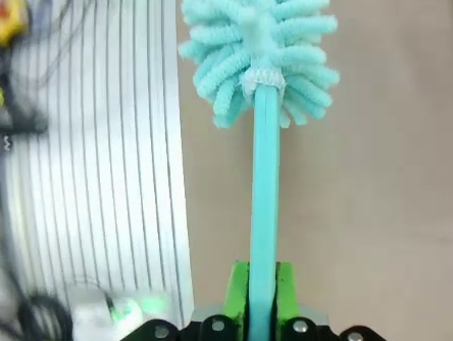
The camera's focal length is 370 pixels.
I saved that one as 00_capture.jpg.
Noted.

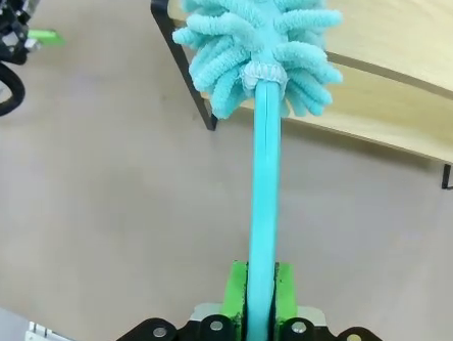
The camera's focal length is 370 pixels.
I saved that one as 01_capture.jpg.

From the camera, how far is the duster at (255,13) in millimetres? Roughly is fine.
Roughly 146 mm
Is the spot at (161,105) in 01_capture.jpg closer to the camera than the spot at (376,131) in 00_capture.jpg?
Nope
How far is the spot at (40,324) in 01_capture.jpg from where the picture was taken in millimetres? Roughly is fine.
Roughly 601 mm
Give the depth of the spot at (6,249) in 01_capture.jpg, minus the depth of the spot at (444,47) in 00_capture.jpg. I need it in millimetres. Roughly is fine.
214 mm
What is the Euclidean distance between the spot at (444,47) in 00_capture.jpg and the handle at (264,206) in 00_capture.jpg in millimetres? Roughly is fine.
Roughly 422 mm
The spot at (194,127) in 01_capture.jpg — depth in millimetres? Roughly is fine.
Roughly 579 mm
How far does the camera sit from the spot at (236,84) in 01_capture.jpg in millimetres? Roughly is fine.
Roughly 161 mm
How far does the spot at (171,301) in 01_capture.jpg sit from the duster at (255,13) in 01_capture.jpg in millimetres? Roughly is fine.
Roughly 504 mm
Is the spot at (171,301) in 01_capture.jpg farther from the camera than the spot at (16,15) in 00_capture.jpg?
Nope
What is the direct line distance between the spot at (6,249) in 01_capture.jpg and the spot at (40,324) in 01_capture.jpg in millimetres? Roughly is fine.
Roughly 158 mm
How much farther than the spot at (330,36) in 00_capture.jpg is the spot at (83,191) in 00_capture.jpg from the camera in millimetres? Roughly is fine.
Roughly 238 mm
